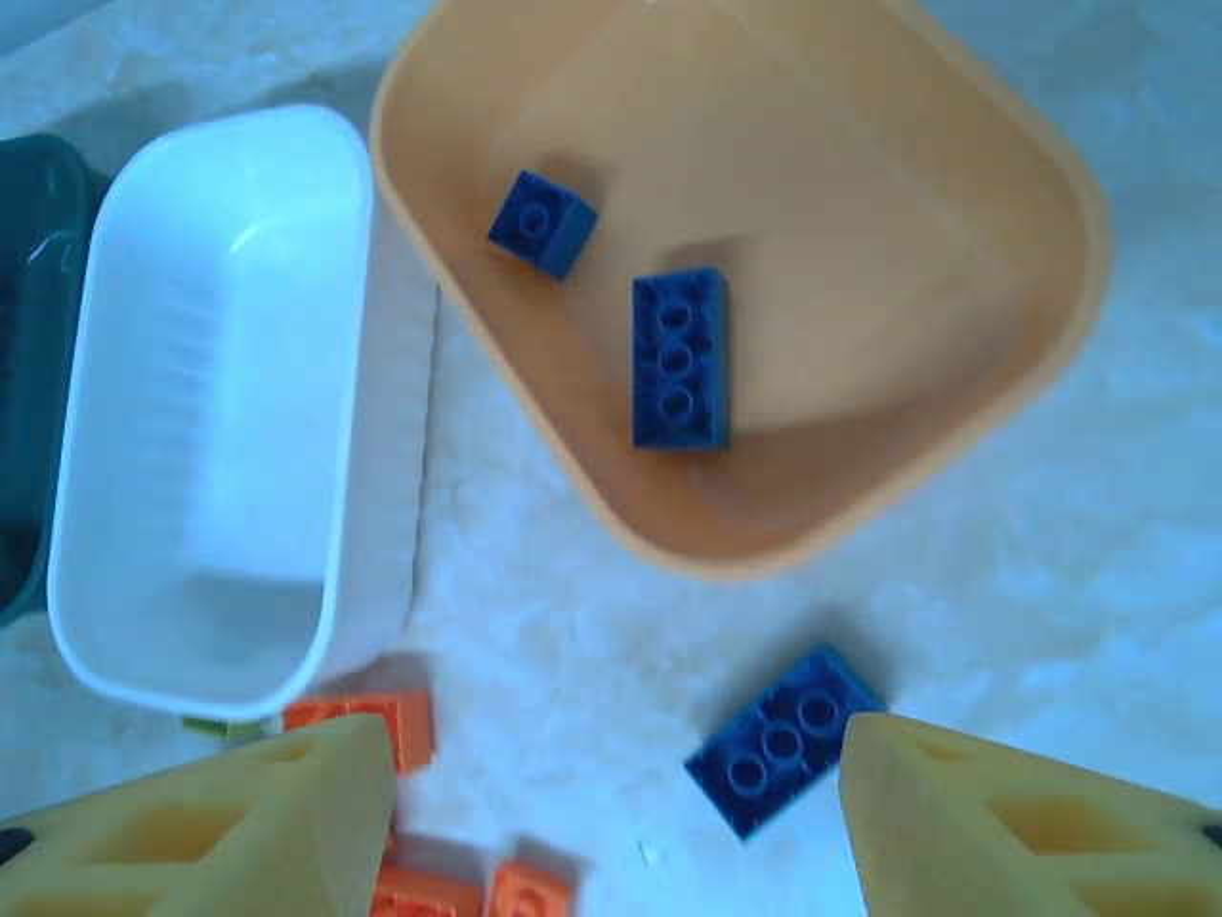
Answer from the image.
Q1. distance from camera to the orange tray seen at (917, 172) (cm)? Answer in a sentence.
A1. The distance between the lens and the orange tray seen at (917, 172) is 26.4 centimetres.

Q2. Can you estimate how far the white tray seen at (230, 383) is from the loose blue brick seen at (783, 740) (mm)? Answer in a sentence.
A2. Between the loose blue brick seen at (783, 740) and the white tray seen at (230, 383), the distance is 317 millimetres.

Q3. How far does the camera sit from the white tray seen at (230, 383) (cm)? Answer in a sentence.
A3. The white tray seen at (230, 383) has a depth from the camera of 38.5 centimetres.

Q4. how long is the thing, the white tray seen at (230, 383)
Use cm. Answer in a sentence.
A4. The estimated length of the white tray seen at (230, 383) is 24.8 centimetres.

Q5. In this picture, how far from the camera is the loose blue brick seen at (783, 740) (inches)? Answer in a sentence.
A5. The range from the camera to the loose blue brick seen at (783, 740) is 9.8 inches.

